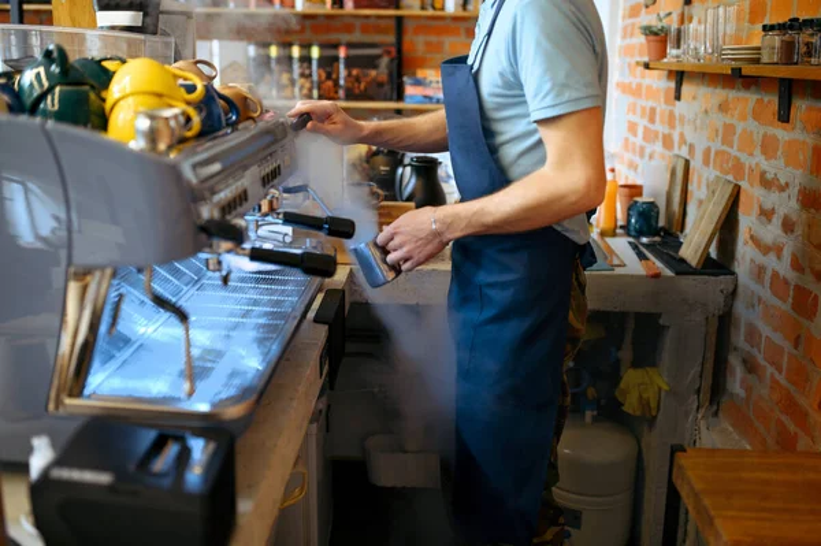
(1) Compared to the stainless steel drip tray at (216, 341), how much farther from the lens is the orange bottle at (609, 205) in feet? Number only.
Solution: 6
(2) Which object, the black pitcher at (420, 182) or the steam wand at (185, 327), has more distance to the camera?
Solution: black pitcher
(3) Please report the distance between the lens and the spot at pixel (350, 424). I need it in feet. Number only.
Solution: 15
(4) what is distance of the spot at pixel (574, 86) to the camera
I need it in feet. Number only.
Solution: 10
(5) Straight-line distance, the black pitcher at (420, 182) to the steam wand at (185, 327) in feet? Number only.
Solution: 5
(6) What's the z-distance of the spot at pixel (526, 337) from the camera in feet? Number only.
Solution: 11
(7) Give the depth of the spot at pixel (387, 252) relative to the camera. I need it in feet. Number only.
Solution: 10
